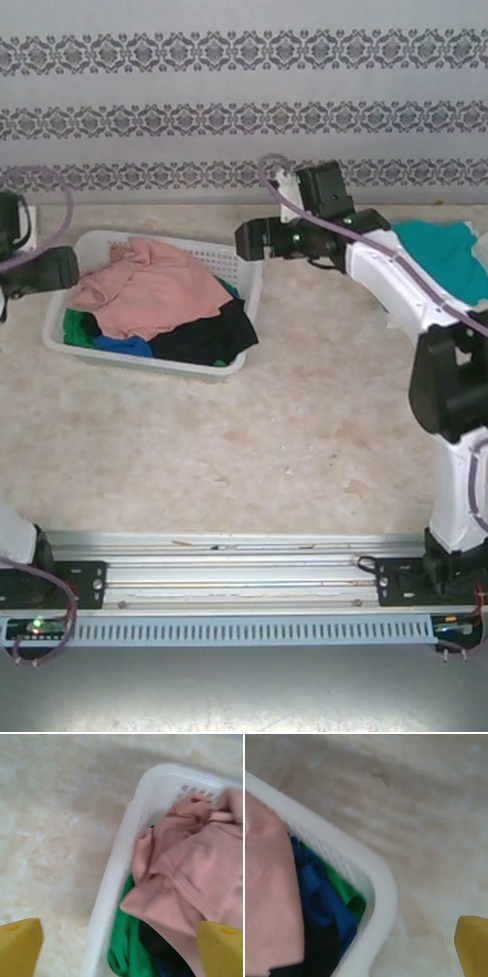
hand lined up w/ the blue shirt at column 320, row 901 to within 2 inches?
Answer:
no
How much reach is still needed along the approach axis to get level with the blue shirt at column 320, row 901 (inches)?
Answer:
I'd say 4.3 inches.
